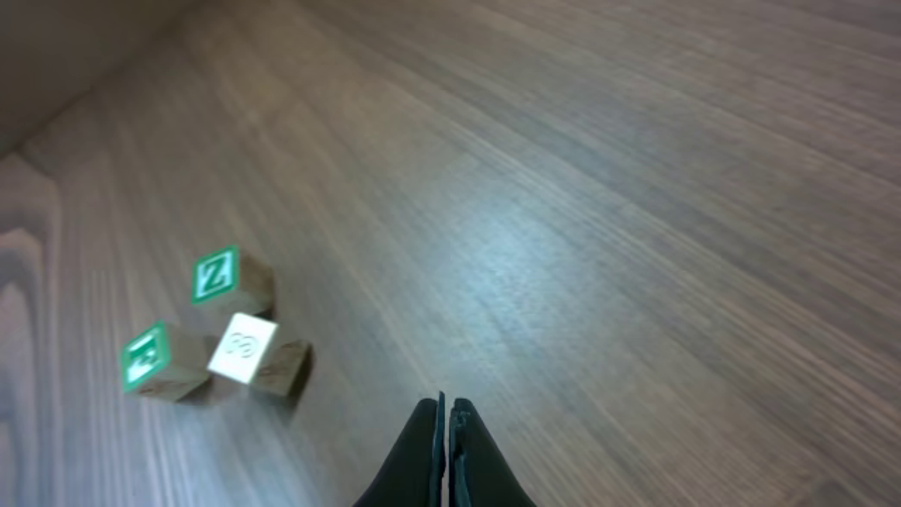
To move the green-faced cube near (232, 283) onto the spot where the pale whitish block near (258, 357) is, which way and how far in camera left/right, up/down and forward/back? I need it in meters. Use signs: + is right and up and forward. Answer: +0.025, -0.033, -0.027
Would you say the pale whitish block near (258, 357) is narrower than 0.079m? Write 1 for yes and 0 for no. Answer: 1
